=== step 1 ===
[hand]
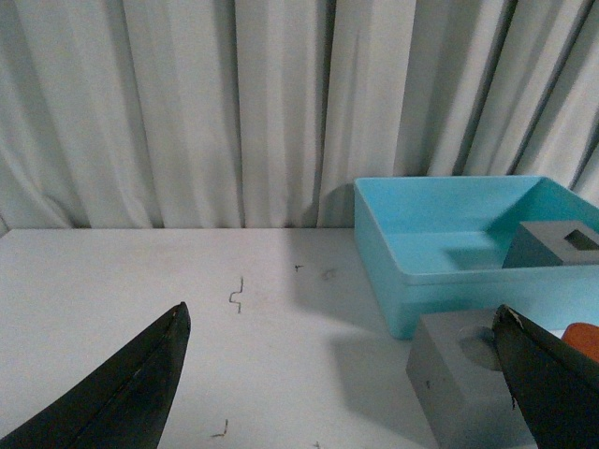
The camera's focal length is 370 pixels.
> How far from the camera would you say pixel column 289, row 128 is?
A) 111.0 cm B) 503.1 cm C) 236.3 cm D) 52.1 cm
D
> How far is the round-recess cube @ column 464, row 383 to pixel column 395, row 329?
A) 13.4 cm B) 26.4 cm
A
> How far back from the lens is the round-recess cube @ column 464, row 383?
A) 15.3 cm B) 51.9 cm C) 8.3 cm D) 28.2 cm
D
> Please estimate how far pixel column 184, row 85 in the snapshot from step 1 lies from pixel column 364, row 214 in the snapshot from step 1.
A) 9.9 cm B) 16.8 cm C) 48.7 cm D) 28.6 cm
D
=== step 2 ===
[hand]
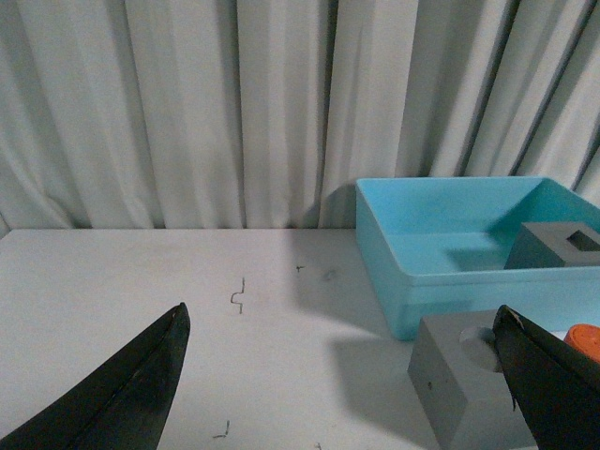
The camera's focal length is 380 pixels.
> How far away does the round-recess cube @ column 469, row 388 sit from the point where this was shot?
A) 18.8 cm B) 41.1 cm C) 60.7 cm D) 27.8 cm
D
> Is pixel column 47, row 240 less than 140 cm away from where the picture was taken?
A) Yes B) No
A
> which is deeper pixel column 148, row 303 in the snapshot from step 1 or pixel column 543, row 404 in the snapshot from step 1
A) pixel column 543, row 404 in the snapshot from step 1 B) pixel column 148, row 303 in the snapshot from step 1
B
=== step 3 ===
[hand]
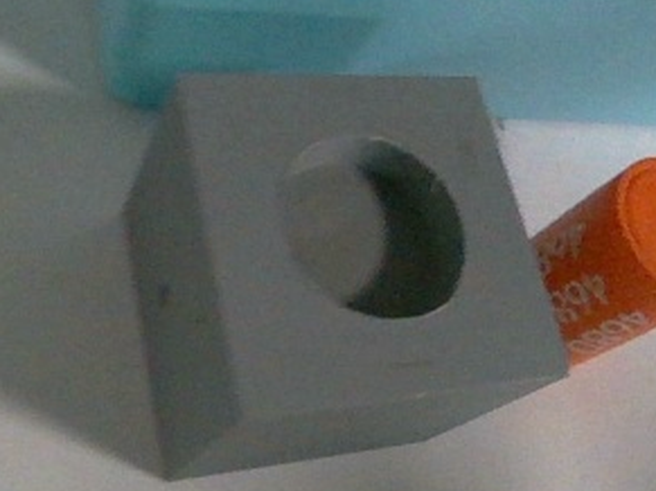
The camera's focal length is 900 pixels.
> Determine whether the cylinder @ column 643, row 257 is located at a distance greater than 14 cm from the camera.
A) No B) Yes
B
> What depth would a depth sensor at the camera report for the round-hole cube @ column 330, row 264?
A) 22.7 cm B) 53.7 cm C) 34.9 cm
A
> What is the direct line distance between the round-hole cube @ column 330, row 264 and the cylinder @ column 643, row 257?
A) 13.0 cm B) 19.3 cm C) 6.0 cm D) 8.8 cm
D
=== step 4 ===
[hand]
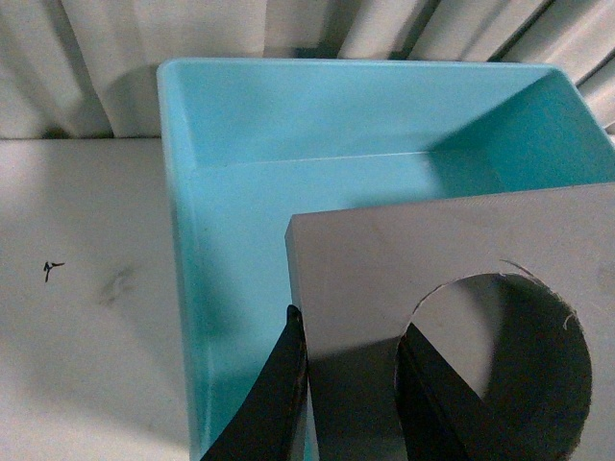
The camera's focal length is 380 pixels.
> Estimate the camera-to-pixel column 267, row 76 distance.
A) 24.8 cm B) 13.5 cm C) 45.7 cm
A
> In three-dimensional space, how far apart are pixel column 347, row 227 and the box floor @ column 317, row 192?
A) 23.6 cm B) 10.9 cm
A
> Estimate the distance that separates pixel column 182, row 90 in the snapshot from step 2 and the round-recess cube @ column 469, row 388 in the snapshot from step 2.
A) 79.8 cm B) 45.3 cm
B
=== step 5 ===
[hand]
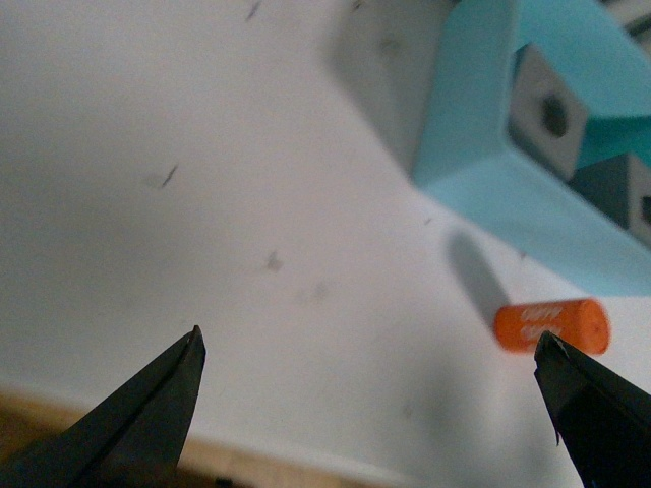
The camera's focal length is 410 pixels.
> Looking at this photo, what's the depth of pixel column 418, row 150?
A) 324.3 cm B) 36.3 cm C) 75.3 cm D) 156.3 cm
B
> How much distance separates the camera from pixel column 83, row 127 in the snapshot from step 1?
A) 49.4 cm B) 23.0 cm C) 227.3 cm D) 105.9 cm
A
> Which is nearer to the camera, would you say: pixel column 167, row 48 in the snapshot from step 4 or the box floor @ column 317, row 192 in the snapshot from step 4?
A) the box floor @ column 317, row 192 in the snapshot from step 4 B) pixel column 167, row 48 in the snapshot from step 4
B
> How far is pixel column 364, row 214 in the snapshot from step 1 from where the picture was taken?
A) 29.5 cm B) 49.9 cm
B
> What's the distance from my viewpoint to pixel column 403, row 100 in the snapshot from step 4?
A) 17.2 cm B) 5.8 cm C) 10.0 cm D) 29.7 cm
D
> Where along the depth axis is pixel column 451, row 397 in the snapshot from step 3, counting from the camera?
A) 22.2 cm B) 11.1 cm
A
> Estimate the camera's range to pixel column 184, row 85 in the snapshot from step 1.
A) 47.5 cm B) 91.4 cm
A
